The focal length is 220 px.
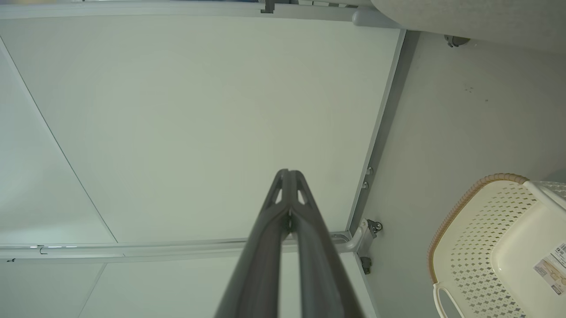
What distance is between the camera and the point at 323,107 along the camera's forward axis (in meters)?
0.770

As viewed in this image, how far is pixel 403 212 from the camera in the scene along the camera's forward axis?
786 mm

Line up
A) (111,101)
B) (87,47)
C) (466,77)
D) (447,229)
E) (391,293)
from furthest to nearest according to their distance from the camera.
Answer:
(391,293) > (111,101) > (87,47) > (466,77) > (447,229)

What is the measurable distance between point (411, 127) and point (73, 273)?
1.532 meters

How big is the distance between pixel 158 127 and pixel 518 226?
99.5 centimetres

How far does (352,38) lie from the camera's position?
658 millimetres

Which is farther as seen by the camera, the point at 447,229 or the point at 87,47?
the point at 87,47

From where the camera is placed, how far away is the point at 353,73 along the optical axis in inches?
28.15

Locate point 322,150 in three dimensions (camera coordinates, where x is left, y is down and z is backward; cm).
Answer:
(-16.1, -2.7, -86.7)

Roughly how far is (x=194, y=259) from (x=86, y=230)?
0.528 metres

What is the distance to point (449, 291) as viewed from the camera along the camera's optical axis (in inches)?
16.63

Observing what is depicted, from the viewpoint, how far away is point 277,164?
882 millimetres

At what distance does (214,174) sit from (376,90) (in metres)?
0.691

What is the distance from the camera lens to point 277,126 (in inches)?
31.33

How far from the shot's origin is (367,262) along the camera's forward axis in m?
1.034

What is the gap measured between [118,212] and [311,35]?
3.509ft

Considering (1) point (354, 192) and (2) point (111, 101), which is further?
(1) point (354, 192)

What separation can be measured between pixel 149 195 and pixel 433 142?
1075mm

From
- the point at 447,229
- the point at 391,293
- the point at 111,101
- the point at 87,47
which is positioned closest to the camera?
the point at 447,229

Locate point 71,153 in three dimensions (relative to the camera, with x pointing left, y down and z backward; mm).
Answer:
(787, -17, -780)

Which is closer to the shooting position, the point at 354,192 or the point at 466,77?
the point at 466,77

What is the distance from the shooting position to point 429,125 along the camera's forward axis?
65.3 cm

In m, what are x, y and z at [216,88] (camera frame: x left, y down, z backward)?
(0.215, -0.225, -0.705)
